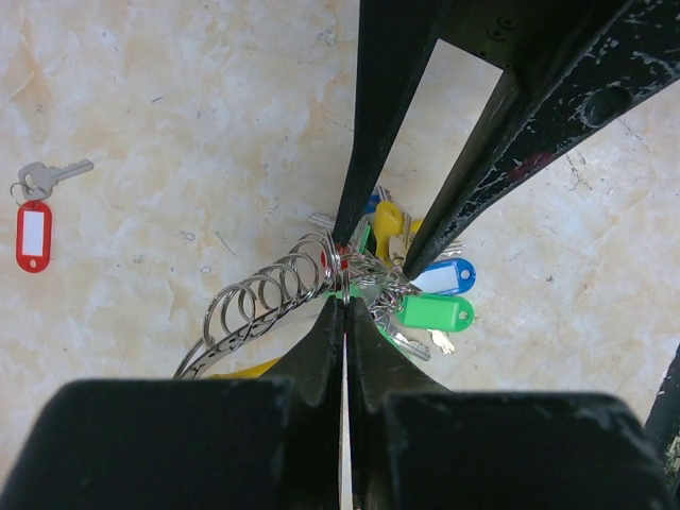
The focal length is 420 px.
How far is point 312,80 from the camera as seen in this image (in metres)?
0.260

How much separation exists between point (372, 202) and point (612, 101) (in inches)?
6.83

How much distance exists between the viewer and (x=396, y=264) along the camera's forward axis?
8.55 inches

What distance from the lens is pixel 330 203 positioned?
26.2 cm

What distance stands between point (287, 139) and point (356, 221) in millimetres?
150

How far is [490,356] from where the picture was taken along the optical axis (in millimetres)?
258

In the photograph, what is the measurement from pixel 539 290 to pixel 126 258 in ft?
0.873

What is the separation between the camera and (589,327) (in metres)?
0.252

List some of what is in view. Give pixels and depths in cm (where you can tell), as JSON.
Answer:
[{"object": "red oblong tag", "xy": [34, 228], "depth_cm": 27.6}, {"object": "keyring", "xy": [278, 289]}]

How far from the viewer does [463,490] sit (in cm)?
3.0

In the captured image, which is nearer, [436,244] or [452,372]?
[436,244]

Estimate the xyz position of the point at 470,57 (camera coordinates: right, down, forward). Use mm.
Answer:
(76, -120, 251)

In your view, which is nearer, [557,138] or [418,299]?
[557,138]

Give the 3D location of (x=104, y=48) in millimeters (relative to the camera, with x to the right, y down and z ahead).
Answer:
(-159, -136, 270)

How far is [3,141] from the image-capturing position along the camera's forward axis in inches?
10.99

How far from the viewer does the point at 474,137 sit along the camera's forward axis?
0.125 m

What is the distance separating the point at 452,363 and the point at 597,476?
24.0 centimetres
